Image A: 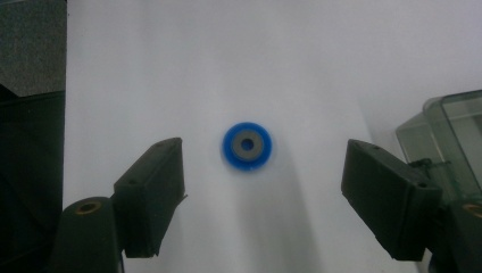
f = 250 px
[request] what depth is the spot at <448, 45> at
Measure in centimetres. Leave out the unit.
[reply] 16.9
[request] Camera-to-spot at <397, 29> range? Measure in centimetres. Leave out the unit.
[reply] 17.3
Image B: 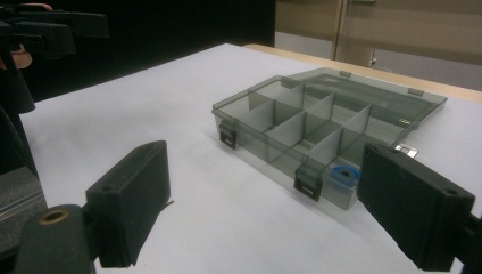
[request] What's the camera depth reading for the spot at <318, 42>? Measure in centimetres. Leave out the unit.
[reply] 209.9
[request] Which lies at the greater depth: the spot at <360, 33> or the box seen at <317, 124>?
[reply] spot at <360, 33>
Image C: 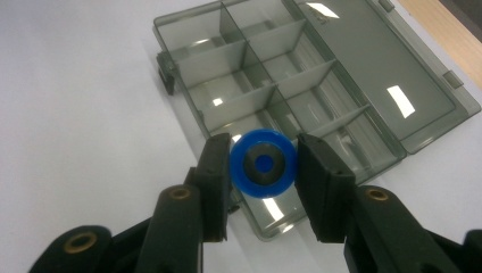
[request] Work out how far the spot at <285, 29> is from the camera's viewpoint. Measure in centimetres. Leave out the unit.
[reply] 22.1
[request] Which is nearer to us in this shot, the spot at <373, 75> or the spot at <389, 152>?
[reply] spot at <389, 152>
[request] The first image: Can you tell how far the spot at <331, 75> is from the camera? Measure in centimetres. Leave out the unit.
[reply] 16.4
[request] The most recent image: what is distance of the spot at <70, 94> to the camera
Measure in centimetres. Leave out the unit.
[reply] 21.6
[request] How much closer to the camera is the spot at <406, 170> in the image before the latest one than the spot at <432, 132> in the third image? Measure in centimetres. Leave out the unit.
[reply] 16.2
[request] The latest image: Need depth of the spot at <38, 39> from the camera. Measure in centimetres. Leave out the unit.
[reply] 23.2
